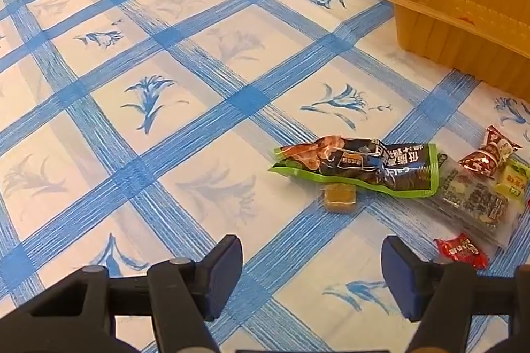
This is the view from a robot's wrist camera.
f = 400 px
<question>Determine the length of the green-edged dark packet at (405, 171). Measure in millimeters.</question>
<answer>106 mm</answer>
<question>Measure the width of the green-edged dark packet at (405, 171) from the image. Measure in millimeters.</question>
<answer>31 mm</answer>
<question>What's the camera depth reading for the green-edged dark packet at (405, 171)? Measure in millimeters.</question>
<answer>259 mm</answer>
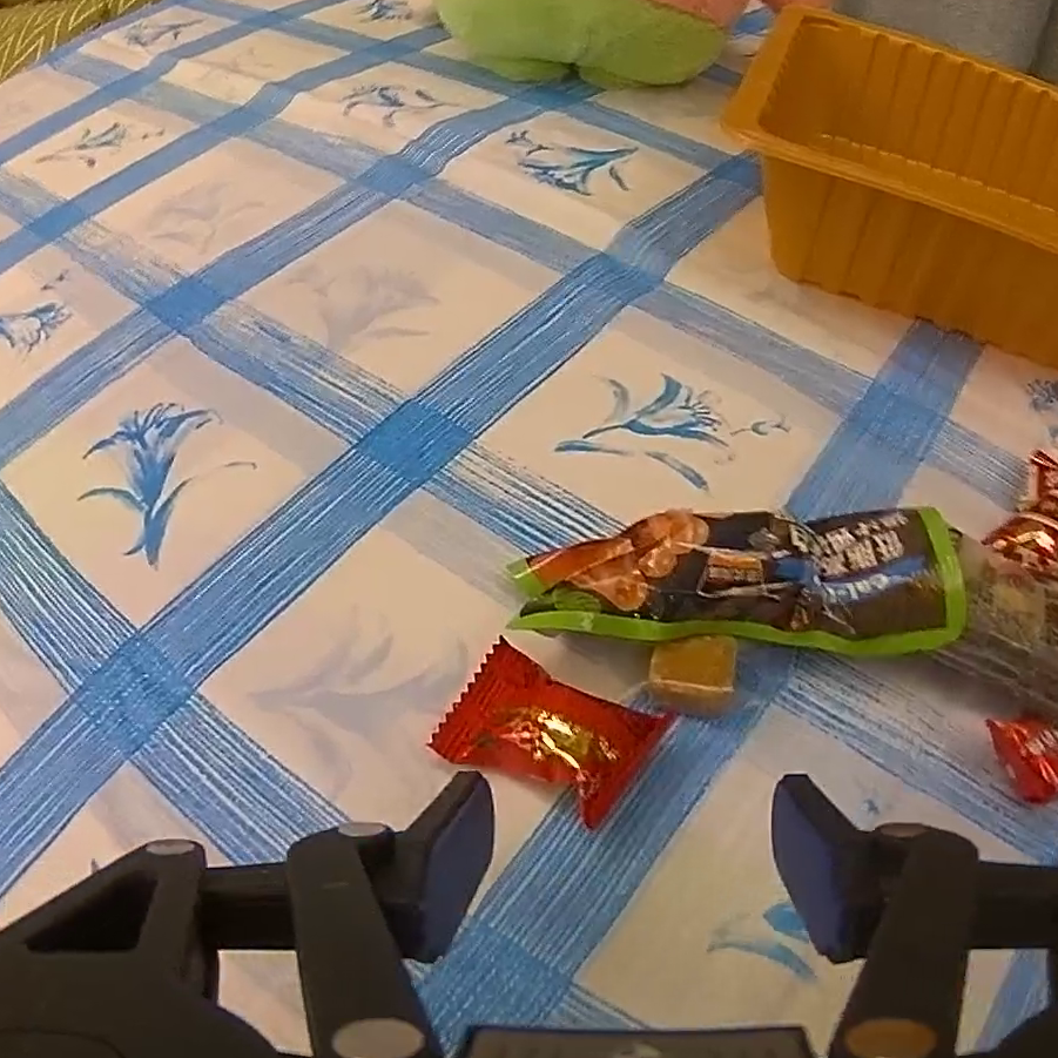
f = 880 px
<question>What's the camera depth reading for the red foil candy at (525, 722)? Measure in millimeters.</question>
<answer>193 mm</answer>
